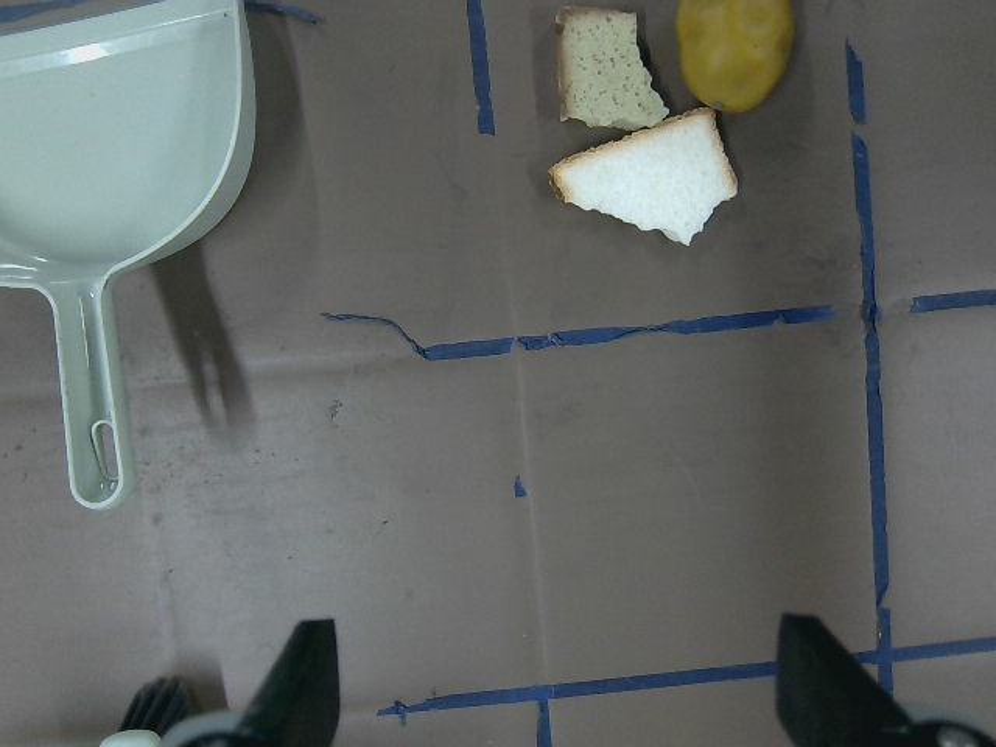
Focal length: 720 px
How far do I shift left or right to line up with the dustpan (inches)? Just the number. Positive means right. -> -9.6
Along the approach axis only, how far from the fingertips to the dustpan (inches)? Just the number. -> 12.3
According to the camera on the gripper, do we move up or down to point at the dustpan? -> up
